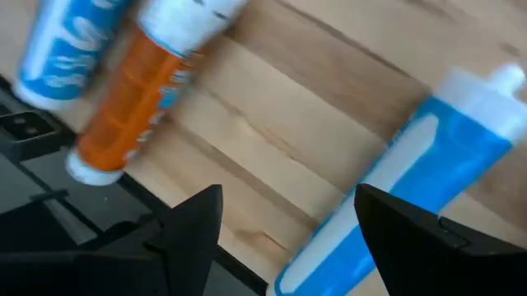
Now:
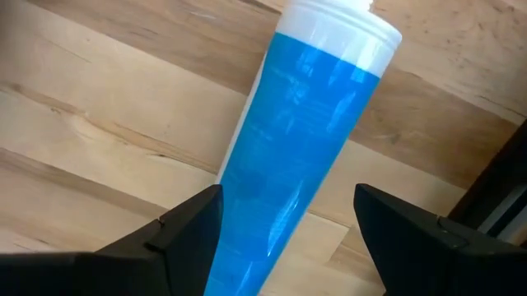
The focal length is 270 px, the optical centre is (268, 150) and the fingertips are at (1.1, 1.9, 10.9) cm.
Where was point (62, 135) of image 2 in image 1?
[229, 128]
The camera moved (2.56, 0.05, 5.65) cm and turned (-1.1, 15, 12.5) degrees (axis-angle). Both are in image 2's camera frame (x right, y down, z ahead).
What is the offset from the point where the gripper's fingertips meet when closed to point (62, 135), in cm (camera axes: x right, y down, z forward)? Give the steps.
Same point in image 1: (229, 128)
Lens distortion: small
With the camera's turn undone = (229, 128) rotated by (1.1, -15, -12.5) degrees = (148, 139)
Disparity in x = 148 − 62 = 86 px
Pixels from centre = 148 − 268 = -120 px
Depth = (focal length × move right − pixels from centre × move ahead) ÷ disparity = (270 × 2.56 − (-120) × 5.65) ÷ 86 = (691.2 − (-678)) ÷ 86 = 1369.2 ÷ 86 = 15.9 cm
Right of the camera ≈ -12.3 cm
Down from the camera ≈ -0.9 cm
From the fingertips = (right, down, depth) − fingertips = (-12.3, -0.9, 15.9) − (1.1, 1.9, 10.9) = (-13.4, -2.8, 5.0) cm
Between the fingers? no
